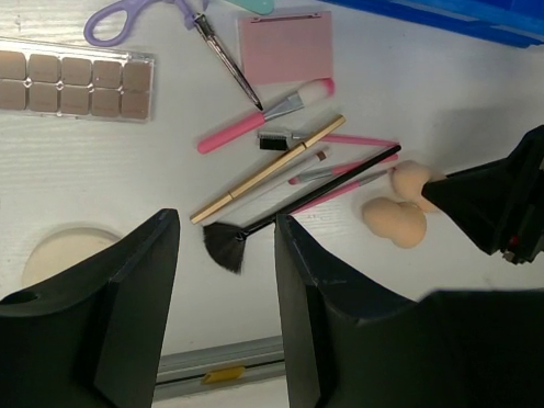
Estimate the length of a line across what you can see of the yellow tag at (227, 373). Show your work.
Real size ≈ 3.9 cm
Edges: (203, 378), (243, 371)
Size in the image = √((243 - 203)² + (378 - 371)²) = 41 px
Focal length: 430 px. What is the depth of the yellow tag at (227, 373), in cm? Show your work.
Depth = focal length × real size / size in the image = 430 × 3.9 / 41 = 40.9 cm
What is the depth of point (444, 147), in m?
0.401
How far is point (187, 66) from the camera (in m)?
0.328
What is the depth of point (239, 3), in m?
0.323
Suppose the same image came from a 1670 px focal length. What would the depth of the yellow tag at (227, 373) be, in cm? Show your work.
Depth = focal length × real size / size in the image = 1670 × 3.9 / 41 = 158.9 cm
